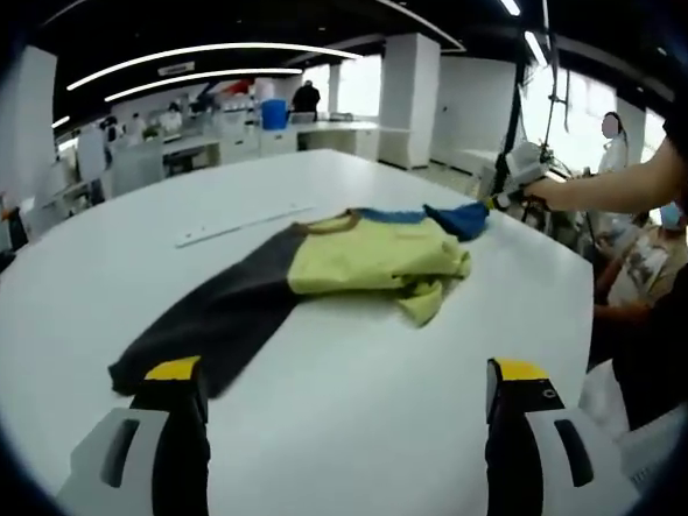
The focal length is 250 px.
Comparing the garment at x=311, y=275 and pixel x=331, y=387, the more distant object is the garment at x=311, y=275.
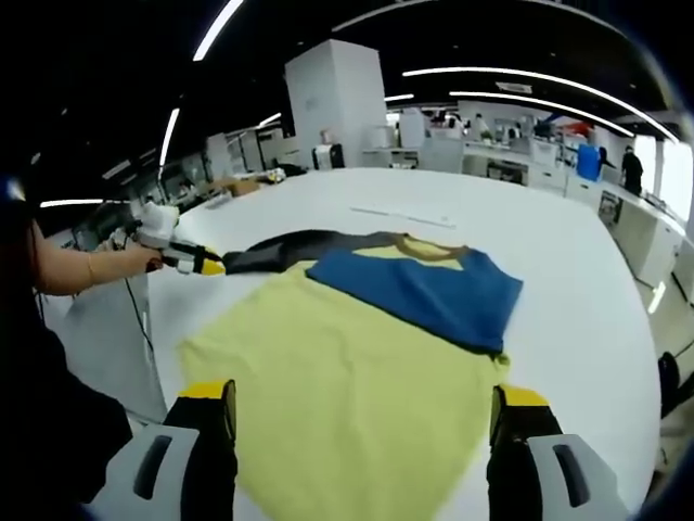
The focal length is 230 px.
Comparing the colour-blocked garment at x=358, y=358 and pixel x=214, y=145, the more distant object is pixel x=214, y=145.
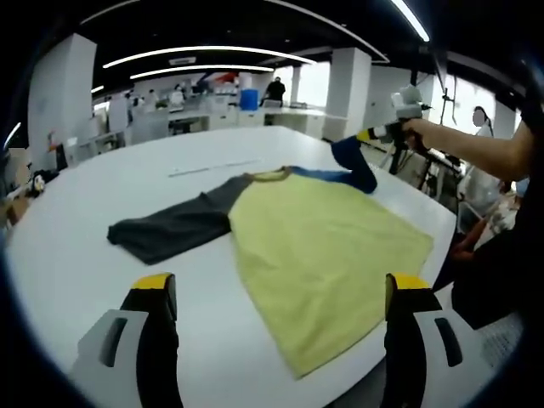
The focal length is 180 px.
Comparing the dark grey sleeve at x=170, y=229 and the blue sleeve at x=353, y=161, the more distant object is the blue sleeve.
